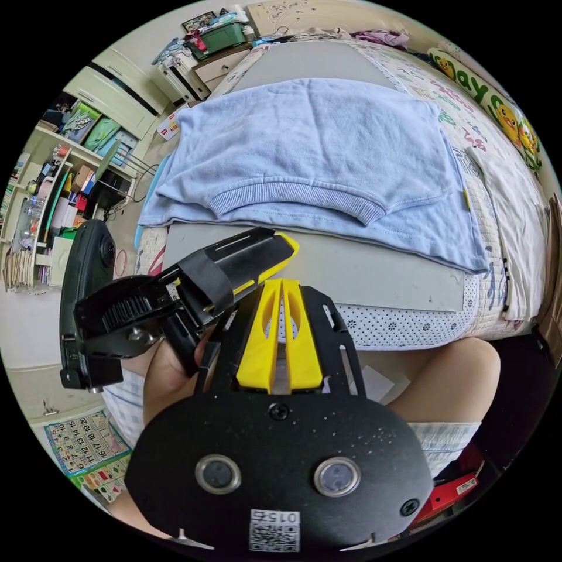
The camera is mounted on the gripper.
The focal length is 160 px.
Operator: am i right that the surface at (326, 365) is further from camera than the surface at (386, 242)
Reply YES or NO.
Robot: NO
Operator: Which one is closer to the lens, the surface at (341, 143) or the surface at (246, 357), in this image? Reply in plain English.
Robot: The surface at (246, 357) is closest.
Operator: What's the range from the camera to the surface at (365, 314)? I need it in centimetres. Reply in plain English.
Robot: It's 20.3 cm away.
